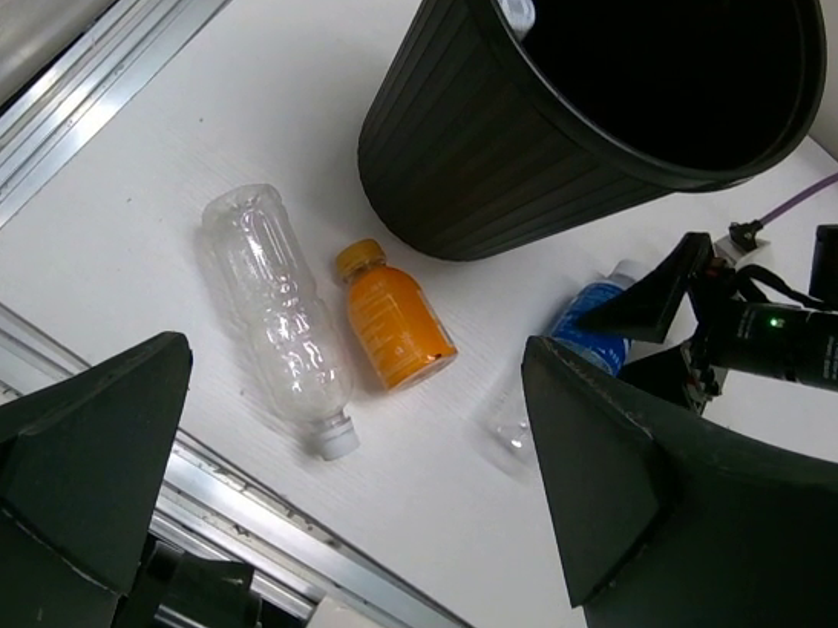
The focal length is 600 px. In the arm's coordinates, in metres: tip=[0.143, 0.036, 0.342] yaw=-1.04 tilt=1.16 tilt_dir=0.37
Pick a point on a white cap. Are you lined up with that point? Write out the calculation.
White cap: pixel (336, 441)
Going straight down, the gripper lands at: (217, 405)
Error right in the picture ≈ 0.082 m
Error up in the picture ≈ -0.027 m
Picture right, in the arm's axes = (cos(yaw), sin(yaw)) = (cos(-1.04), sin(-1.04)) = (0.506, -0.862)
Picture up, in the arm's axes = (-sin(yaw), cos(yaw)) = (0.862, 0.506)
Move = error right · picture right + error up · picture up = 0.082 · (0.506, -0.862) + (-0.027) · (0.862, 0.506) = (0.018, -0.084) m
New position = tip + move = (0.143, 0.036) + (0.018, -0.084) = (0.161, -0.048) m
Length of the move = √(0.018² + (-0.084)²) = 0.086 m
Lined up (within 0.02 m)? 0.086 ≥ 0.02, so no
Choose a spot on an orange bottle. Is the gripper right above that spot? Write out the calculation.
Orange bottle: pixel (405, 339)
Going straight down, the gripper lands at: (217, 405)
Error right in the picture ≈ 0.125 m
Error up in the picture ≈ 0.046 m
Picture right, in the arm's axes = (cos(yaw), sin(yaw)) = (cos(-1.04), sin(-1.04)) = (0.506, -0.862)
Picture up, in the arm's axes = (-sin(yaw), cos(yaw)) = (0.862, 0.506)
Move = error right · picture right + error up · picture up = 0.125 · (0.506, -0.862) + 0.046 · (0.862, 0.506) = (0.103, -0.084) m
New position = tip + move = (0.143, 0.036) + (0.103, -0.084) = (0.246, -0.048) m
Length of the move = √(0.103² + (-0.084)²) = 0.133 m
Lined up (within 0.02 m)? 0.133 ≥ 0.02, so no
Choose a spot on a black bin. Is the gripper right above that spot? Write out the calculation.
Black bin: pixel (667, 74)
Going straight down, the gripper lands at: (217, 405)
Error right in the picture ≈ 0.282 m
Error up in the picture ≈ 0.230 m
Picture right, in the arm's axes = (cos(yaw), sin(yaw)) = (cos(-1.04), sin(-1.04)) = (0.506, -0.862)
Picture up, in the arm's axes = (-sin(yaw), cos(yaw)) = (0.862, 0.506)
Move = error right · picture right + error up · picture up = 0.282 · (0.506, -0.862) + 0.230 · (0.862, 0.506) = (0.341, -0.127) m
New position = tip + move = (0.143, 0.036) + (0.341, -0.127) = (0.484, -0.091) m
Length of the move = √(0.341² + (-0.127)²) = 0.364 m
Lined up (within 0.02 m)? 0.364 ≥ 0.02, so no
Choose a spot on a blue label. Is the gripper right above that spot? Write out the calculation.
Blue label: pixel (608, 349)
Going straight down, the gripper lands at: (217, 405)
Error right in the picture ≈ 0.313 m
Error up in the picture ≈ 0.047 m
Picture right, in the arm's axes = (cos(yaw), sin(yaw)) = (cos(-1.04), sin(-1.04)) = (0.506, -0.862)
Picture up, in the arm's axes = (-sin(yaw), cos(yaw)) = (0.862, 0.506)
Move = error right · picture right + error up · picture up = 0.313 · (0.506, -0.862) + 0.047 · (0.862, 0.506) = (0.199, -0.246) m
New position = tip + move = (0.143, 0.036) + (0.199, -0.246) = (0.342, -0.210) m
Length of the move = √(0.199² + (-0.246)²) = 0.316 m
Lined up (within 0.02 m)? 0.316 ≥ 0.02, so no
